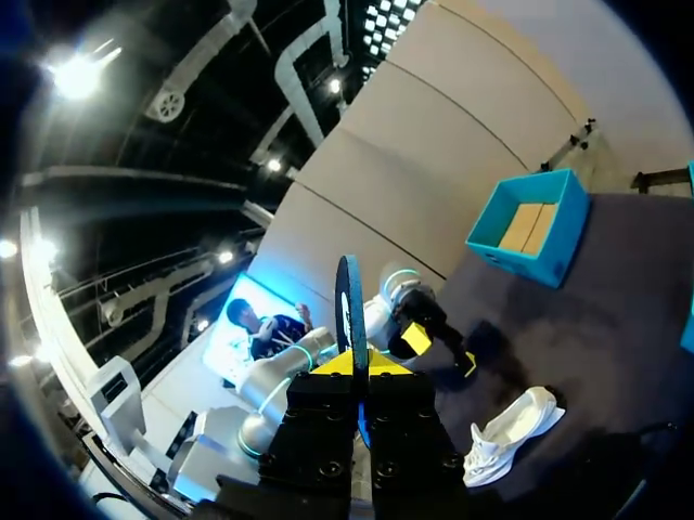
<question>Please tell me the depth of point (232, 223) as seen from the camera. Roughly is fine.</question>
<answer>4.9 meters.</answer>
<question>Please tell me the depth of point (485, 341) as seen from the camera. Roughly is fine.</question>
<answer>0.6 meters.</answer>
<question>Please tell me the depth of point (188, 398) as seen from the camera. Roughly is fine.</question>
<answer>1.9 meters.</answer>
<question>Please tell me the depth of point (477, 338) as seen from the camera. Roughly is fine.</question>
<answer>0.6 meters.</answer>
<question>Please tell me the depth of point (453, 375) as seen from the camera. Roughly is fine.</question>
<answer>0.6 meters.</answer>
